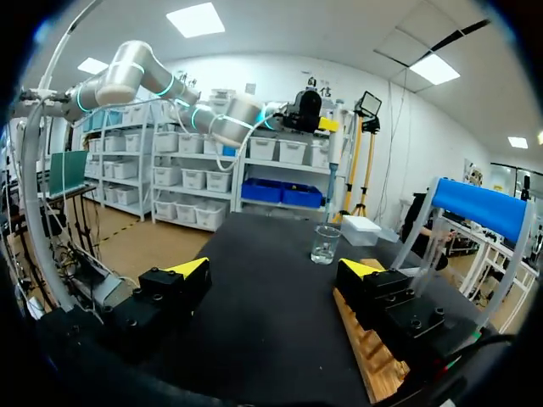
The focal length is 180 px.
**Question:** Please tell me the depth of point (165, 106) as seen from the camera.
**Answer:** 1.76 m.

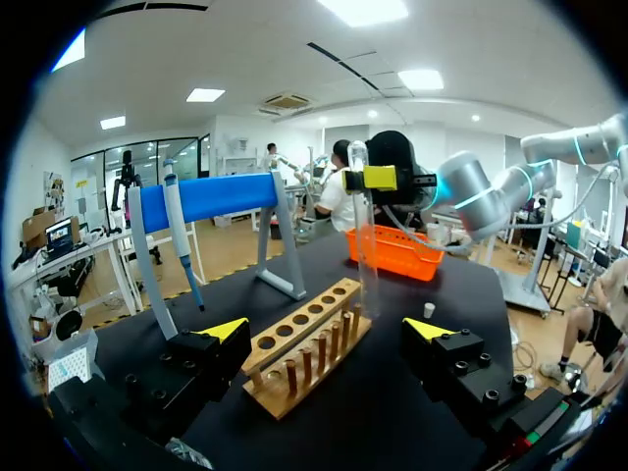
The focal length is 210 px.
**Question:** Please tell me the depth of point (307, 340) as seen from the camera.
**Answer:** 0.31 m.

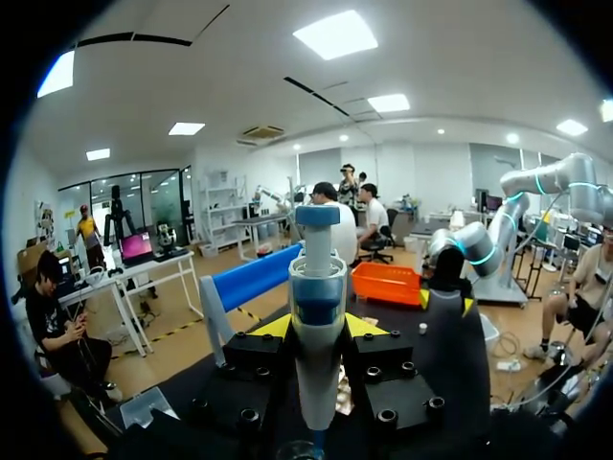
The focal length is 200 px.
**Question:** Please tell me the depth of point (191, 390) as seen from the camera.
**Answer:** 0.31 m.

